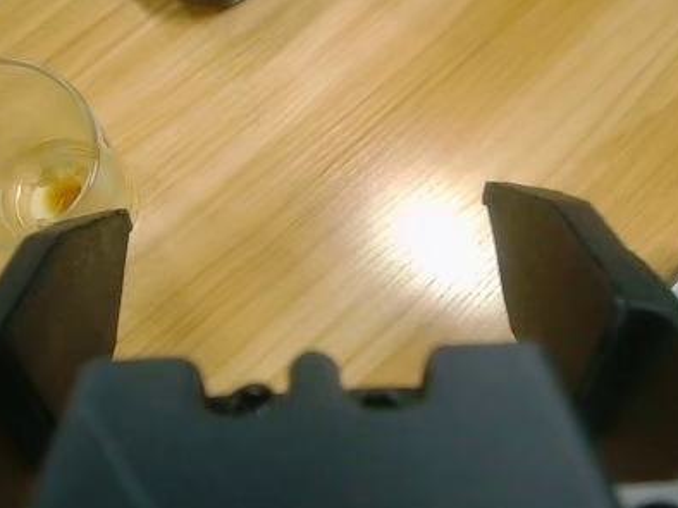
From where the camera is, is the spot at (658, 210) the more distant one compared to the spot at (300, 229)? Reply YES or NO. YES
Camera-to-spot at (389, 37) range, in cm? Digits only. 30.0
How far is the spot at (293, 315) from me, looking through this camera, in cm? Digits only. 27.1
